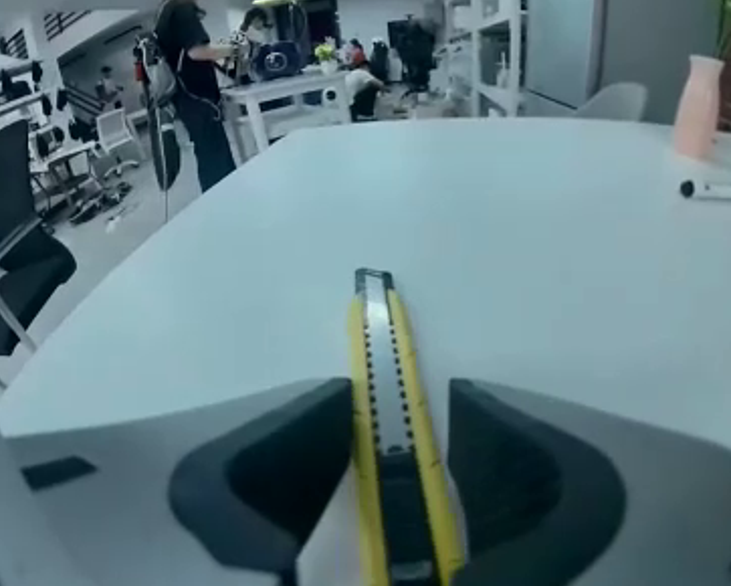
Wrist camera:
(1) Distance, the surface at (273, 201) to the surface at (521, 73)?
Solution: About 133.7 cm
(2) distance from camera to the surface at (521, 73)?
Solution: About 99.0 cm
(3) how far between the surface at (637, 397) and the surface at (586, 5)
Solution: About 100.2 cm
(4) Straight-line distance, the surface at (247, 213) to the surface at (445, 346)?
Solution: About 22.1 cm
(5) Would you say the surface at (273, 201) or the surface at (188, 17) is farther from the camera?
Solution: The surface at (188, 17)
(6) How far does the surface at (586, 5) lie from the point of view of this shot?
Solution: About 45.9 cm
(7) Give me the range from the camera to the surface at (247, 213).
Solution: About 27.2 cm
